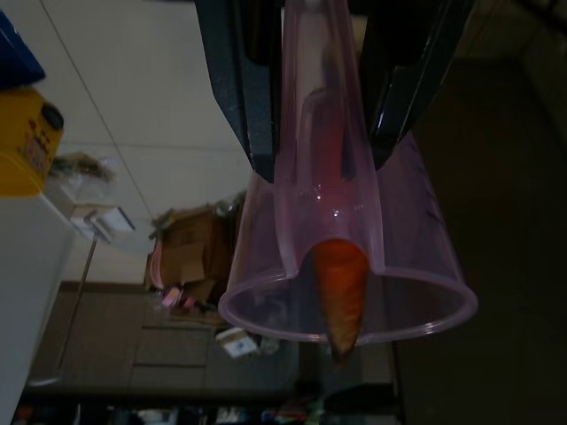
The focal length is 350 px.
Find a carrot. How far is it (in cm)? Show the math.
Location: (341, 296)
Opposite edges: (322, 302), (365, 295)
Span in pixels = √((365 - 322)² + (302 - 295)²) = 44 px
Physical span ≈ 1.4 cm
Distance = focal length · physical span / span in pixels = 350 · 1.4 / 44 = 11.1 cm
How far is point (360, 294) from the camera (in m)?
0.105
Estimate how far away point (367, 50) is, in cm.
7.8
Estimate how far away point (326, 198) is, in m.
0.082
